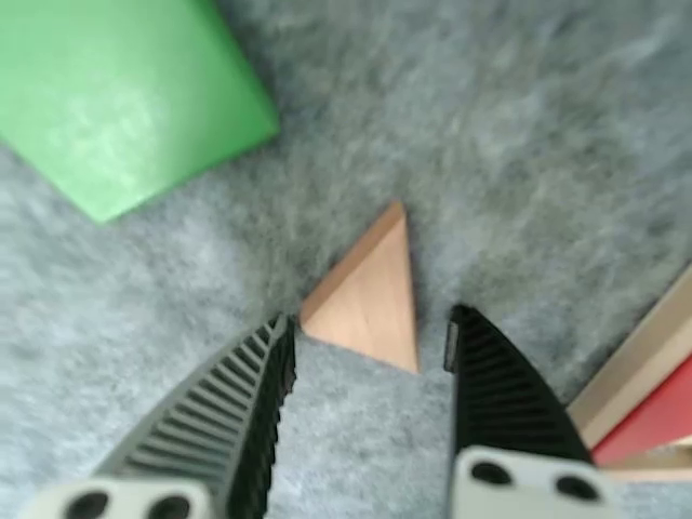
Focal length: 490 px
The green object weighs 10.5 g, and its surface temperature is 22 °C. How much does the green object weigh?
10.5 g
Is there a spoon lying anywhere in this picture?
No, there isn't
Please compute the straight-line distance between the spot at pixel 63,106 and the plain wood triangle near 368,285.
My estimate is 6.1 centimetres.
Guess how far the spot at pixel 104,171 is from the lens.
Close to 7.5 centimetres.
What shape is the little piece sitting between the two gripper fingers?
A triangle
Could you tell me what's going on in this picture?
Two dark ridged gripper fingers are on either side of a small plain wooden triangle on a mottled grey surface, with a green object at the upper left and a wooden-edged item with a red part at the right.
